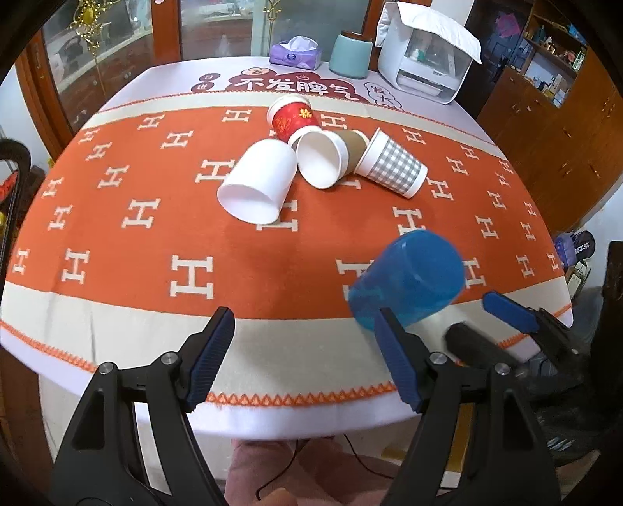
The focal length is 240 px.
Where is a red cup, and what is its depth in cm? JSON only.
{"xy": [294, 117], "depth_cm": 29.9}
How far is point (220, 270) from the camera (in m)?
0.238
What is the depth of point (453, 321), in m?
0.245
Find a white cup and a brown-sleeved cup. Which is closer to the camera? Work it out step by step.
White cup: pixel (259, 181), depth ~ 23.0 cm
Brown-sleeved cup: pixel (327, 156), depth ~ 27.4 cm
Comparison: 23.0 < 27.4
Closer to the camera: white cup
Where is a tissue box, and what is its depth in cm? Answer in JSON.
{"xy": [296, 53], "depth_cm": 52.4}
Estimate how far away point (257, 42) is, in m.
0.594
